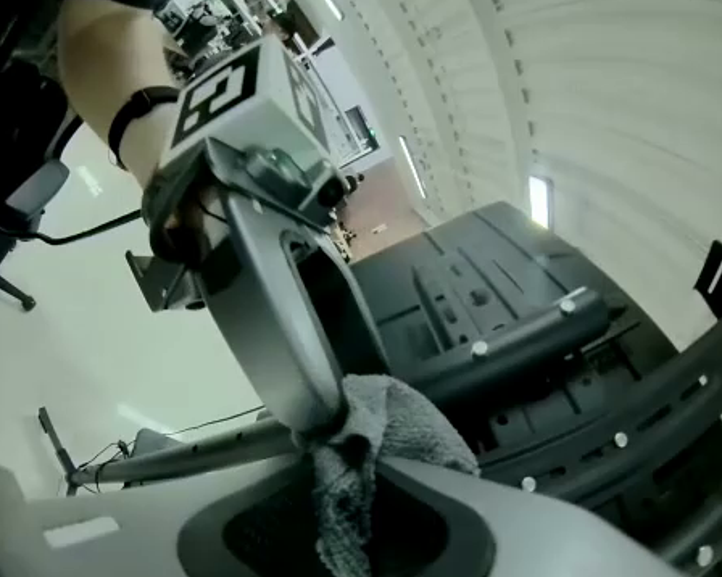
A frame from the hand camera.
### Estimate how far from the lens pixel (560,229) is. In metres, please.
1.914 m or so.

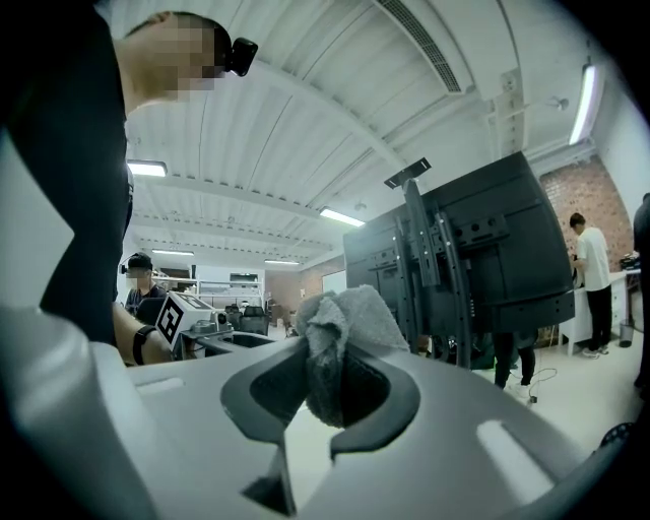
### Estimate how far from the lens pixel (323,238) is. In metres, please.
4.319 m or so.

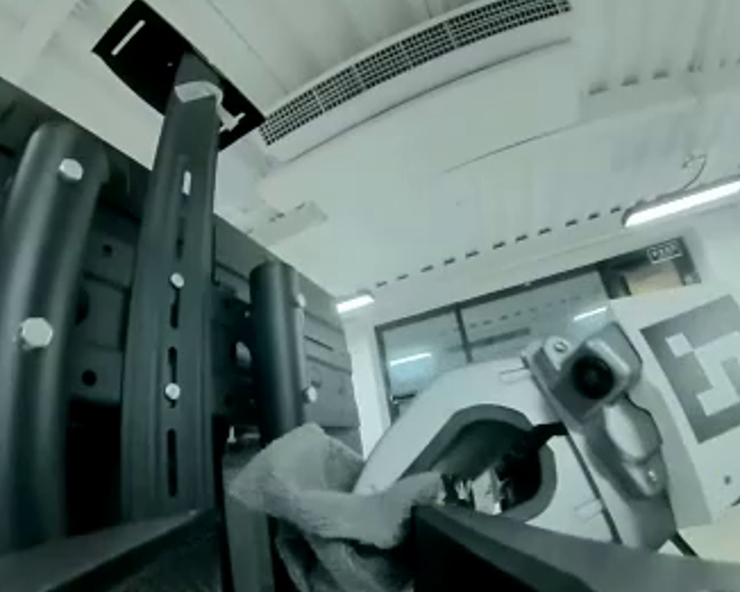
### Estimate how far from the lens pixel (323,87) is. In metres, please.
1.342 m or so.

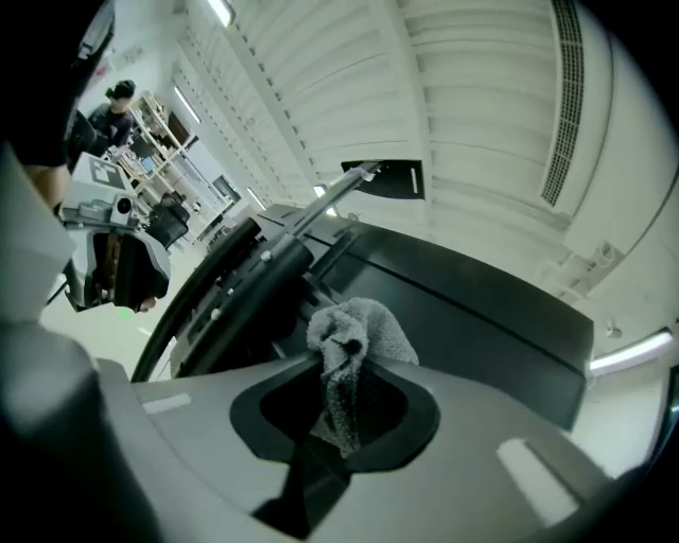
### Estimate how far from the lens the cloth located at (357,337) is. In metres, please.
0.092 m or so.

